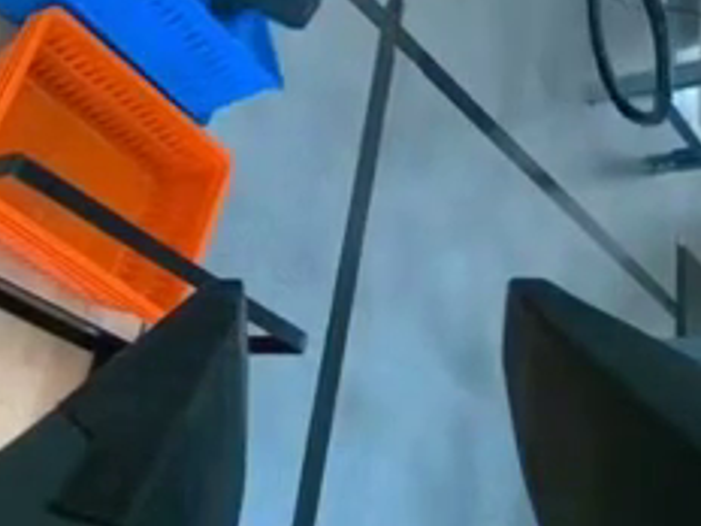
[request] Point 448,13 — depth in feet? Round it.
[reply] approximately 9ft
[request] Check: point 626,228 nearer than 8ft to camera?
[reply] no
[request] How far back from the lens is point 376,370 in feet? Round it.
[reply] approximately 8ft
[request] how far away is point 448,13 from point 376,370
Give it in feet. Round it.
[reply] approximately 3ft
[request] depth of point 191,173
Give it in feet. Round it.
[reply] approximately 2ft
